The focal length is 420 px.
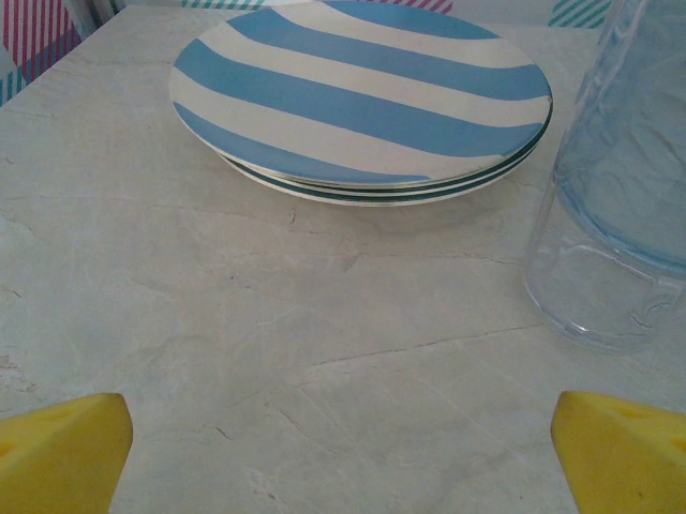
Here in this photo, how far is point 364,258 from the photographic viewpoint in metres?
0.195

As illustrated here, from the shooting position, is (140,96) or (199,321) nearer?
(199,321)

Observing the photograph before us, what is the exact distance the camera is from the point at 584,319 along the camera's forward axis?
0.535ft

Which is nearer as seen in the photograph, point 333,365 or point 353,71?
point 333,365

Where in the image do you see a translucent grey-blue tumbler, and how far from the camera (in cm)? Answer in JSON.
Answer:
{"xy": [626, 182], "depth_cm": 11.8}

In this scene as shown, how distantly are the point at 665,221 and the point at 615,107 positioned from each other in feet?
0.113

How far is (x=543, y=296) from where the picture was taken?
0.571 ft

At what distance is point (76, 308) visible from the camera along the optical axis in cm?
17.9

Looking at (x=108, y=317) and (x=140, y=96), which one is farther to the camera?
(x=140, y=96)

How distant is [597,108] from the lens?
4.61 inches

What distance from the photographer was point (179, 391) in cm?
15.6

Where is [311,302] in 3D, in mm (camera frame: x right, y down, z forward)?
(-11, 19, 180)

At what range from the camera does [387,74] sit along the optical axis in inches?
9.48

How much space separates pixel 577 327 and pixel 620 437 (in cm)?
10.6

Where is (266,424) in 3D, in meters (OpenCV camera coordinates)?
(-0.025, 0.059, 0.148)

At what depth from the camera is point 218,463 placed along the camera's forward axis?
0.140m

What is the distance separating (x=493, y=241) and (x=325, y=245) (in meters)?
0.081

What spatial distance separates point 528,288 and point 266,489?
132mm
